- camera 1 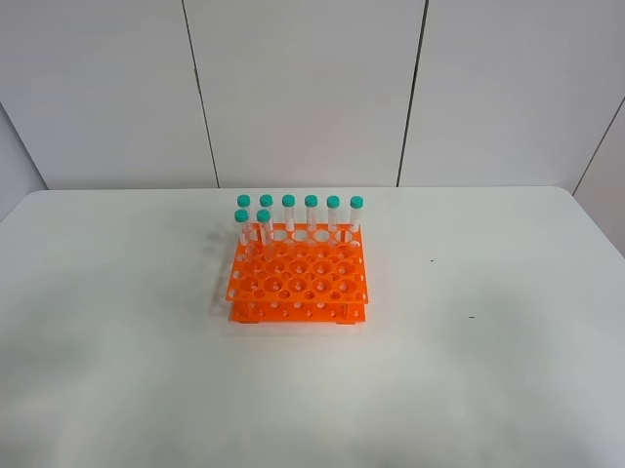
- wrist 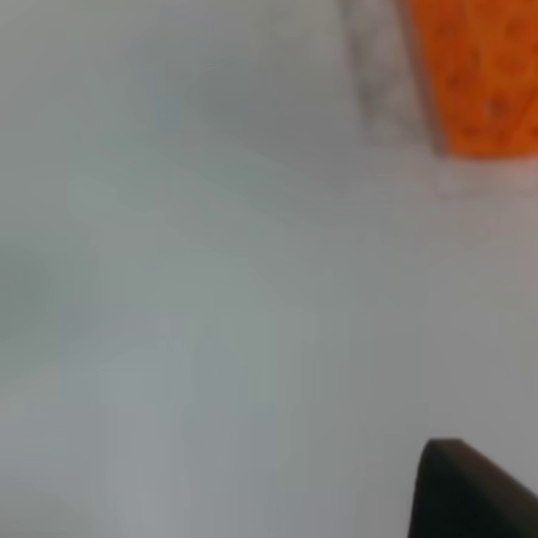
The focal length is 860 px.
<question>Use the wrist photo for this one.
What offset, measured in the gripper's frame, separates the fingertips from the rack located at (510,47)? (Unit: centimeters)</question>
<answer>right: 16.4 / up: 2.2 / forward: 32.7</answer>
